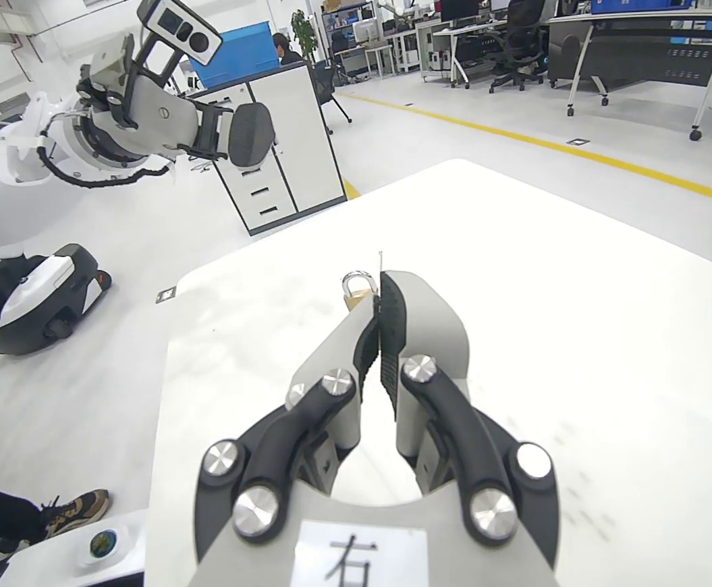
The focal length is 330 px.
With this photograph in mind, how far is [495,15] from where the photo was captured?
4.322m

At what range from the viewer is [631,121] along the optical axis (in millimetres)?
2300

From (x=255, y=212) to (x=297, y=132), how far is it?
0.624 m

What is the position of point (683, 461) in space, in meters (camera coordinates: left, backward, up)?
(-0.216, -0.188, -0.111)

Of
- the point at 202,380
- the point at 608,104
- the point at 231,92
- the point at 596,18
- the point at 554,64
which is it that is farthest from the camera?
the point at 554,64

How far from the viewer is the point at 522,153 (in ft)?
7.873

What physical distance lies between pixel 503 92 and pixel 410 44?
2814mm

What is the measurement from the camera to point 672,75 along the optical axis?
6.412ft

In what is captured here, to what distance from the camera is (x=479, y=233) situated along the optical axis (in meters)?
0.437

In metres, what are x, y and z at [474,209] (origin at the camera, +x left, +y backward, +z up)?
(-0.187, -0.486, 0.132)

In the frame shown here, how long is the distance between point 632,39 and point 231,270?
3.327 m

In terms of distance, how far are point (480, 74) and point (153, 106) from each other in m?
6.004

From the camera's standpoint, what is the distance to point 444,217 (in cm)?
49.3

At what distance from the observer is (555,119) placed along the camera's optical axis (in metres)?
2.737

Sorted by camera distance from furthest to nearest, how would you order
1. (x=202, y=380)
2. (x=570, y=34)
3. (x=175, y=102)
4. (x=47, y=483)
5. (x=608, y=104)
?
(x=570, y=34) > (x=608, y=104) > (x=47, y=483) > (x=202, y=380) > (x=175, y=102)

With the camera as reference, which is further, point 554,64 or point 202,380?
point 554,64

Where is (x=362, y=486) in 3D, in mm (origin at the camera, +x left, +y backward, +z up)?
(-7, -245, -148)

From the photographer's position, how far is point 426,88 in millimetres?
5048

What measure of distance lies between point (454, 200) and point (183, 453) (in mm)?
504

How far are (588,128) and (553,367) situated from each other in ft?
10.104

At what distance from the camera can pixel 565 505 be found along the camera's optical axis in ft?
0.636

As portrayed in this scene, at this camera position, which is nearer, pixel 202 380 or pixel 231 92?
pixel 202 380
